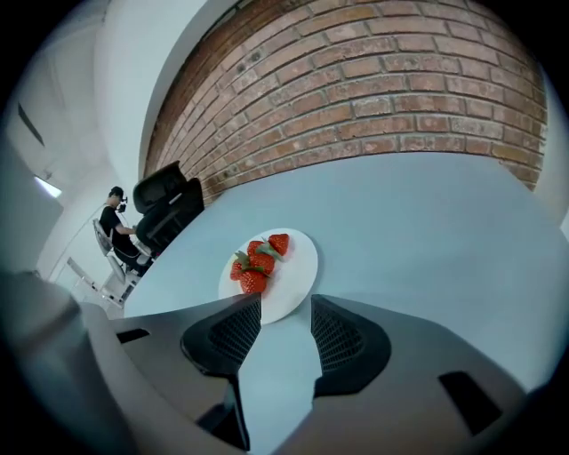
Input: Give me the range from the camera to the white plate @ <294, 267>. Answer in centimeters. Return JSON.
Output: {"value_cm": 16.4}
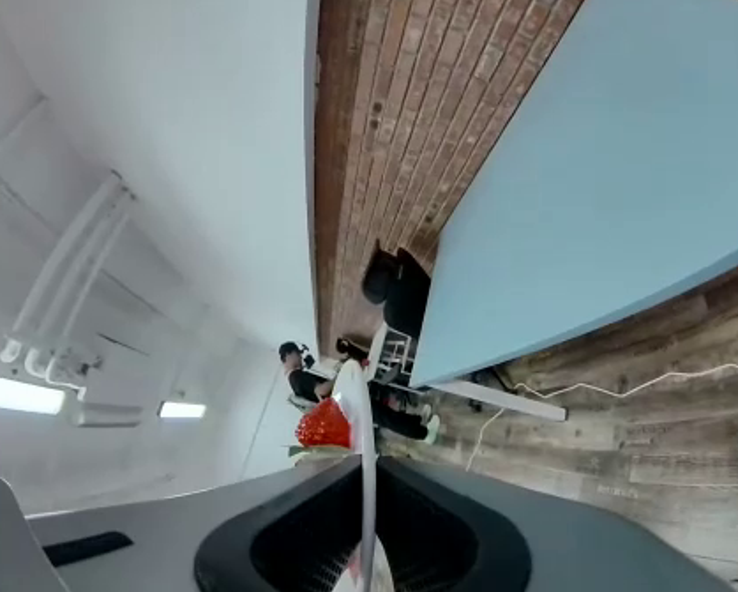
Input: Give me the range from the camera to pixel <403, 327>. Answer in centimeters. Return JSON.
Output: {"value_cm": 123.8}
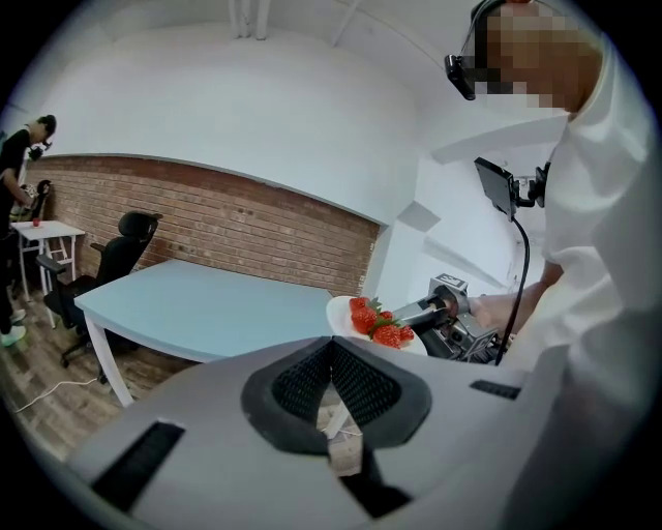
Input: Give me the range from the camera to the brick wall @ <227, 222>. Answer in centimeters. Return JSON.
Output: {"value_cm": 95.6}
